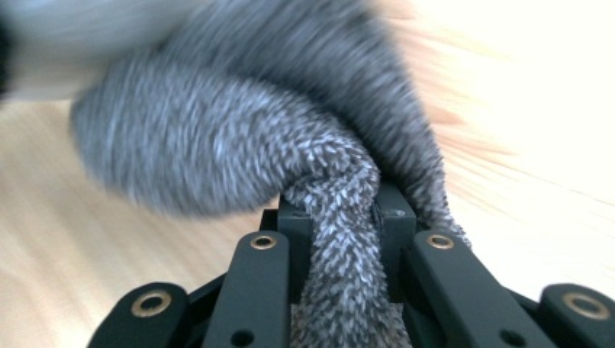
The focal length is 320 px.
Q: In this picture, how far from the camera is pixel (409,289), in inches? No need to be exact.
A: 3 inches.
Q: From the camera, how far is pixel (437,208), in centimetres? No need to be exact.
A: 9 centimetres.
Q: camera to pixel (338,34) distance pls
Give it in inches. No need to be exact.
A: 3 inches.
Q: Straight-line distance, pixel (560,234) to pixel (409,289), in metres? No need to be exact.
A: 0.11 metres.
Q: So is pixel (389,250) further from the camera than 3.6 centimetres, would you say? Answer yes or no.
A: Yes.
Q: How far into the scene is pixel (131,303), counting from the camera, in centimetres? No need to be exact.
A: 6 centimetres.
